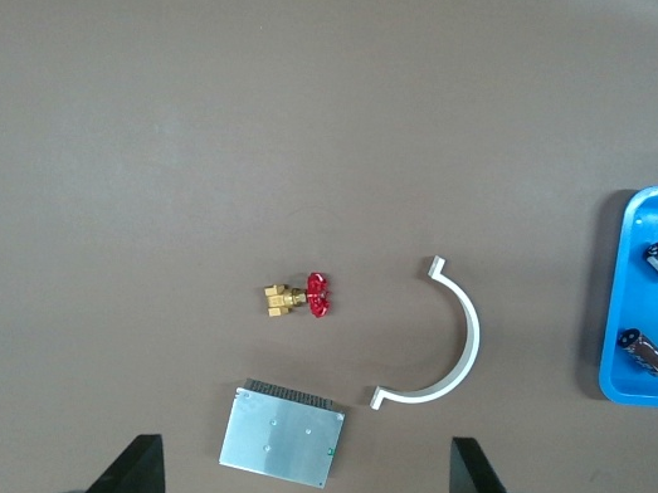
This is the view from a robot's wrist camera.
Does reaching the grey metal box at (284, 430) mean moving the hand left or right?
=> Left
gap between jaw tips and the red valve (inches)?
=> 15.4 inches
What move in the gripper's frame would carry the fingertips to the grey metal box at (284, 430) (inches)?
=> Left by 2.1 inches, down by 5.9 inches, forward by 15.6 inches
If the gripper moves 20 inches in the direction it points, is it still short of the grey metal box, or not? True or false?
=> False
